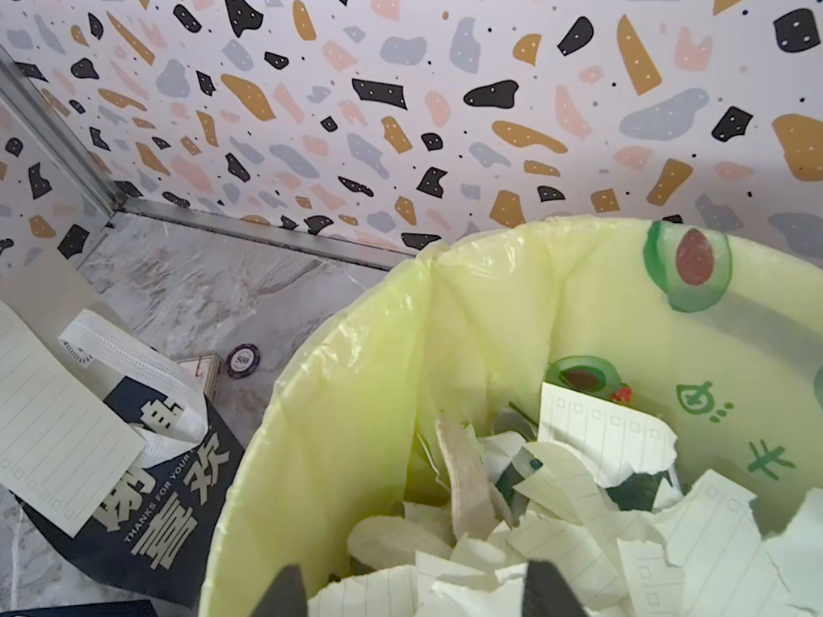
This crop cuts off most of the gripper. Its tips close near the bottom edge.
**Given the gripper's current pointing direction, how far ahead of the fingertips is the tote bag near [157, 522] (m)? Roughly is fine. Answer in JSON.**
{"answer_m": 0.23}

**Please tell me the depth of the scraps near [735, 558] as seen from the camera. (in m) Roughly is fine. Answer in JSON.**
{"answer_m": 0.23}

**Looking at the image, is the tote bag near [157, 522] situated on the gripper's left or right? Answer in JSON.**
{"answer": "left"}

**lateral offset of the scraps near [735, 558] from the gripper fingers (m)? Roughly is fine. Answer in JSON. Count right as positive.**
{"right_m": 0.13}

